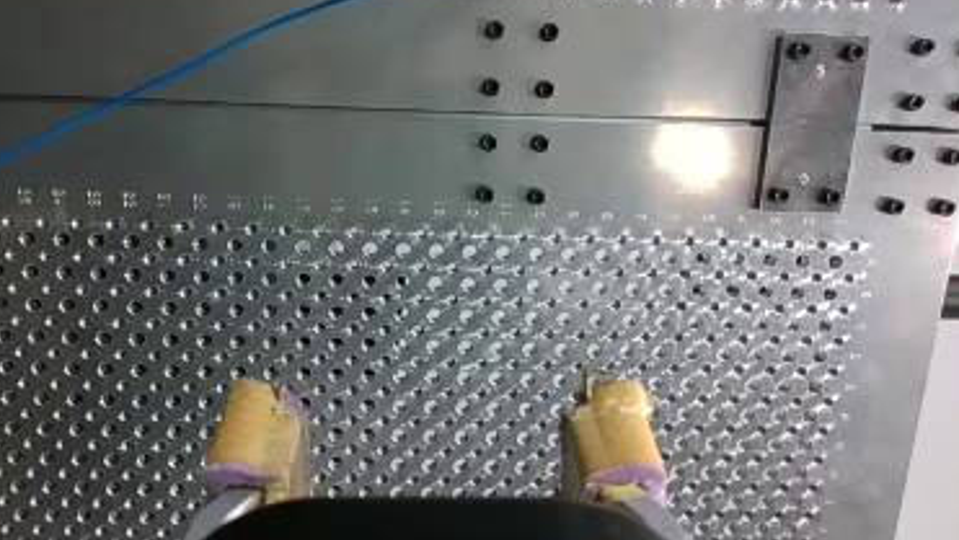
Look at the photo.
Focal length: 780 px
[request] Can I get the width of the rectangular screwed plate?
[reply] I'd say 5.0 centimeters.
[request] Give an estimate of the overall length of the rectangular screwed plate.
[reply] 9.6 centimeters or so.
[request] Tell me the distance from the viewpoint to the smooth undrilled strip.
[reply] Depth: 43.6 centimeters.
